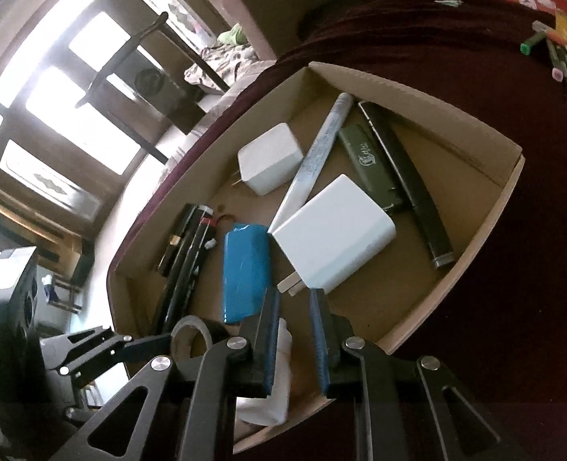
Prompt: Can you tell how far pixel 115,339 is from the camera?
Response: I'd say 5.7 inches.

Prompt: i need the depth for the green case
Write "none" for anything that's not in the picture.
Response: It's 6.1 inches away.

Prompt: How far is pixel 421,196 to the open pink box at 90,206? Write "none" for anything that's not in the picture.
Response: none

Prompt: Do you think pixel 327,423 or pixel 477,113 is closer to the camera?
Response: pixel 327,423

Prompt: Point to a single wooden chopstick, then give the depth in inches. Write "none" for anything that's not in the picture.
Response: none

